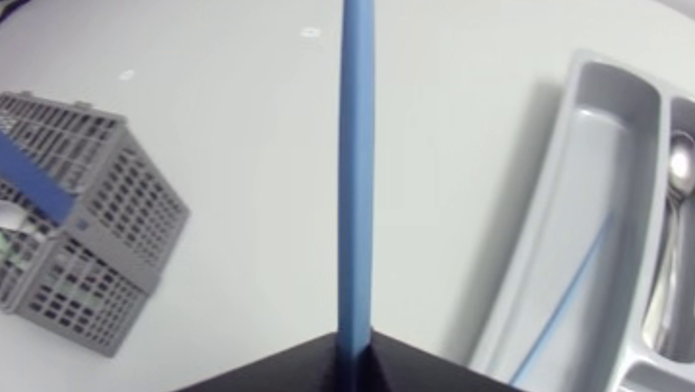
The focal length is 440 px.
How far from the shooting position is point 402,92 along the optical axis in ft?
1.32

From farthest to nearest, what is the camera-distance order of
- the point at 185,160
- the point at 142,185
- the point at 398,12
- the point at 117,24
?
the point at 117,24, the point at 398,12, the point at 185,160, the point at 142,185

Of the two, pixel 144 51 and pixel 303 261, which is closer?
pixel 303 261

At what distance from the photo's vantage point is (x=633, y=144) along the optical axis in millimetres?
333

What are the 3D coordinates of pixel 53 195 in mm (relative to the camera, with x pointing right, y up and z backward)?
(-168, 3, -212)

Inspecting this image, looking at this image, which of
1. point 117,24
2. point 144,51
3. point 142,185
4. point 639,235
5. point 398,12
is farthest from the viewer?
point 117,24

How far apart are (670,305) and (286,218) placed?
307mm

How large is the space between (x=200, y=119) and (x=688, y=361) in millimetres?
461

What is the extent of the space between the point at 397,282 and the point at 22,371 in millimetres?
346

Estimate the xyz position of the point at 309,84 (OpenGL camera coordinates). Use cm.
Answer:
(-3.7, 11.0, -42.5)

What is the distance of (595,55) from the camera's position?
1.060ft

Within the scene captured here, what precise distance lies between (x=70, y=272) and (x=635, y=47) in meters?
0.58

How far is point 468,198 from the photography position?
1.090 ft

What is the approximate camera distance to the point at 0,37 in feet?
2.32

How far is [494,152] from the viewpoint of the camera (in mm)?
353

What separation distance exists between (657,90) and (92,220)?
43.4cm

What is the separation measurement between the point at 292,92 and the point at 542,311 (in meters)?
0.30

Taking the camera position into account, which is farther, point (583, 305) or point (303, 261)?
point (303, 261)

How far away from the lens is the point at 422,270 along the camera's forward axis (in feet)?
1.00

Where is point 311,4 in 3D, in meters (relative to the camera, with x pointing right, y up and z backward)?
(-0.045, 0.235, -0.506)

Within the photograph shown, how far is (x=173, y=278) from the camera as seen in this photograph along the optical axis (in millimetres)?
329

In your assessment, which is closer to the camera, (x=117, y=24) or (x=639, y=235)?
(x=639, y=235)

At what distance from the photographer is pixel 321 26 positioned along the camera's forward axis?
47.7 cm
